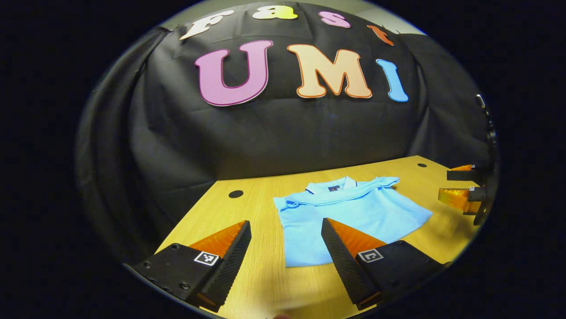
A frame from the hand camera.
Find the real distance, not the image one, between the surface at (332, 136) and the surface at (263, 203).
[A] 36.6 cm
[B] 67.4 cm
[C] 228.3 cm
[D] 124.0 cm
A
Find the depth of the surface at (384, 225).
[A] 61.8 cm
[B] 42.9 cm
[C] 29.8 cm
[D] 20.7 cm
D
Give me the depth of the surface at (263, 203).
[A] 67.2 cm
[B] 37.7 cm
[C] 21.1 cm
B
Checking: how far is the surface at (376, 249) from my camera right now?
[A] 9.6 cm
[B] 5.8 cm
B
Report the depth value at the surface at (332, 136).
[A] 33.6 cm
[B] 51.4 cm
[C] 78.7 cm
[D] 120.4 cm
B
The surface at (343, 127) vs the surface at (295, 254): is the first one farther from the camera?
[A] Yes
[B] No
A
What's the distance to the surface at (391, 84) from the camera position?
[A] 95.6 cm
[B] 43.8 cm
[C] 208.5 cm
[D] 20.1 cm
B
